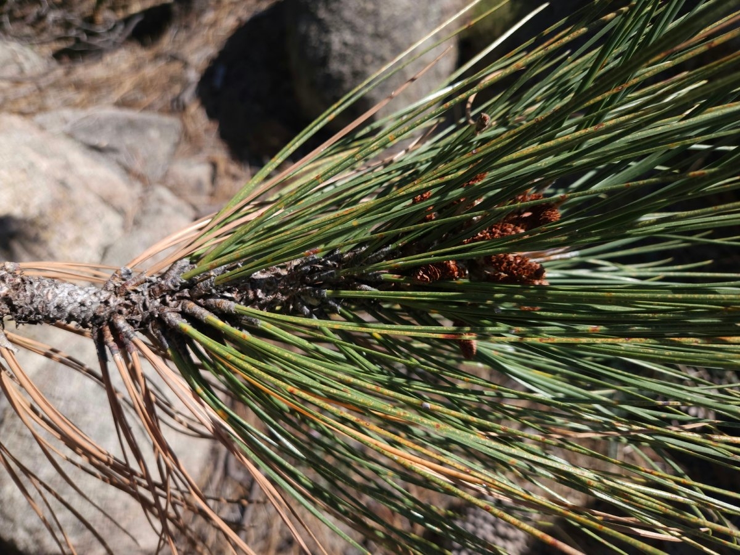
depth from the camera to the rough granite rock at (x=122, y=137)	44 in.
